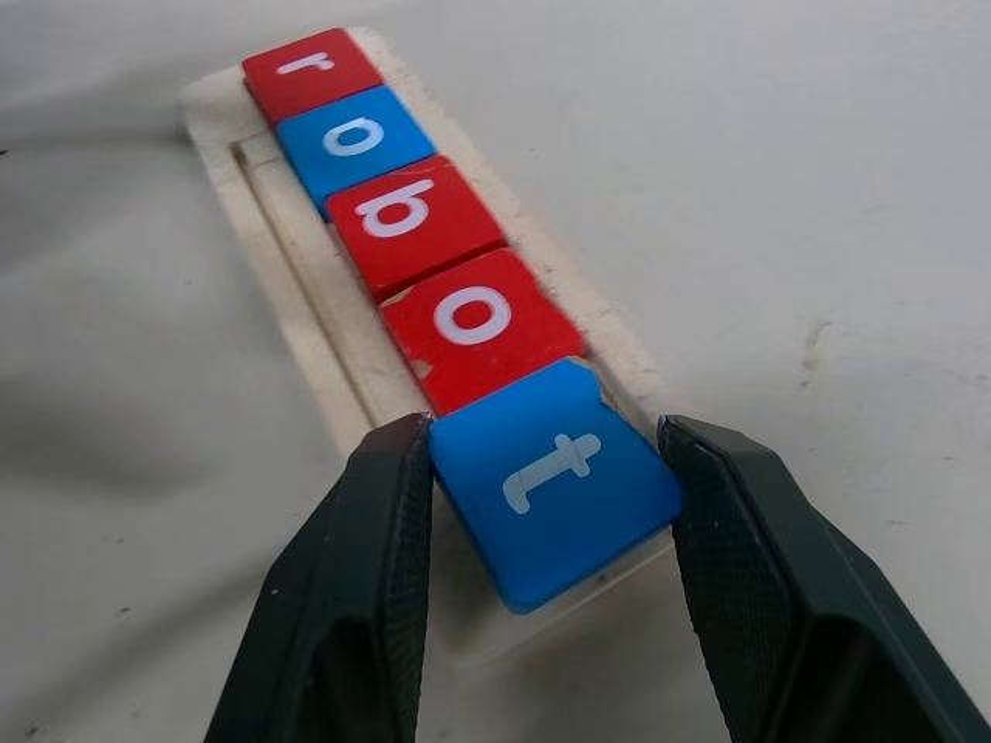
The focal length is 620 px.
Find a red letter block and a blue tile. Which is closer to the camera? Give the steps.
Red letter block: pixel (473, 328), depth ≈ 12.0 cm
Blue tile: pixel (555, 486), depth ≈ 9.4 cm
Compare the depths: 9.4 < 12.0
Answer: blue tile
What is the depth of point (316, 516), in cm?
7.5
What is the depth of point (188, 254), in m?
0.146
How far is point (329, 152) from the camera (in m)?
0.149
